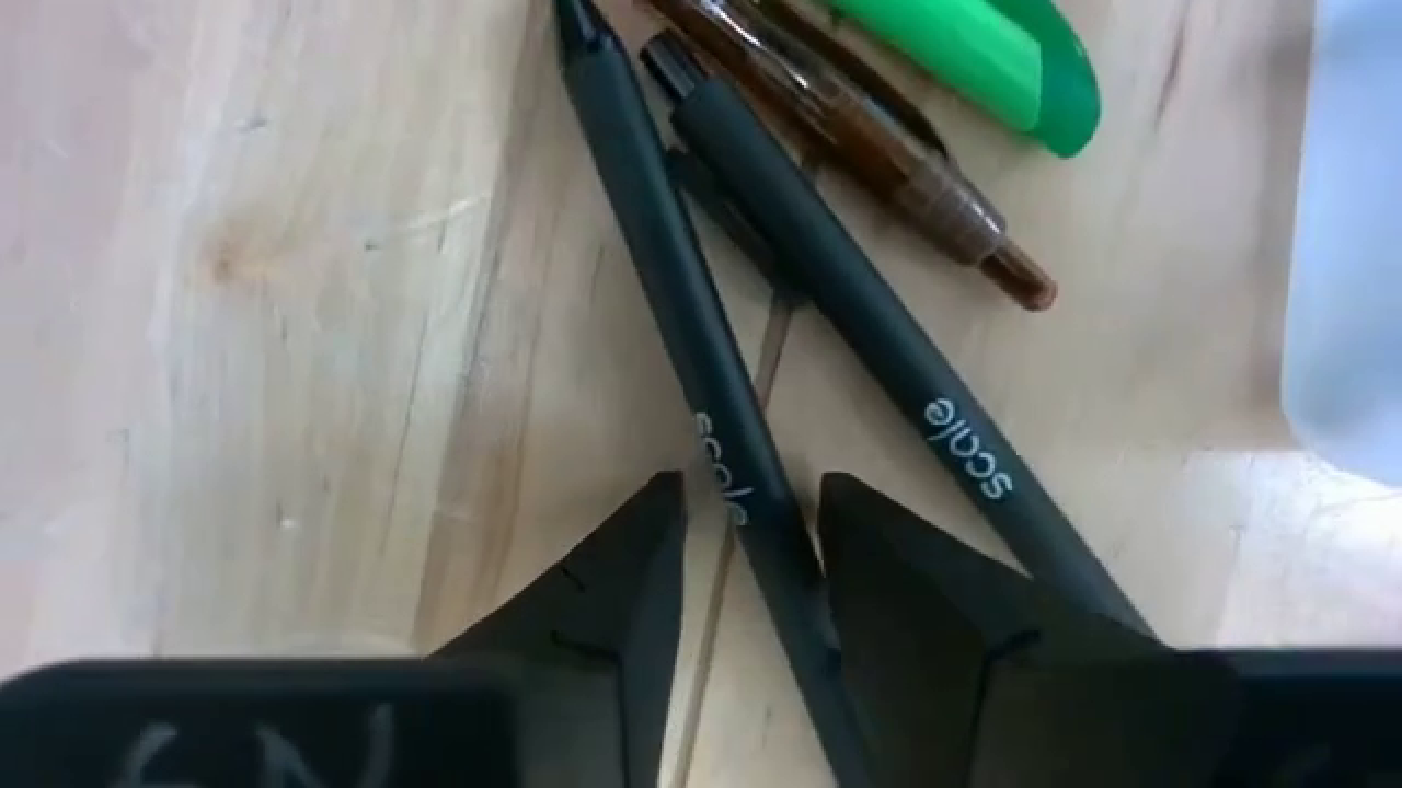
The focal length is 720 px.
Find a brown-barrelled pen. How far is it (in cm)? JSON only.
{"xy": [879, 152], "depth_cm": 9.3}
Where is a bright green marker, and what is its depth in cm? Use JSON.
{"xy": [997, 53], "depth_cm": 9.2}
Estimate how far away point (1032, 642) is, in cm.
6.0
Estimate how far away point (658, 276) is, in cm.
9.1
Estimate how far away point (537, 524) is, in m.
0.098
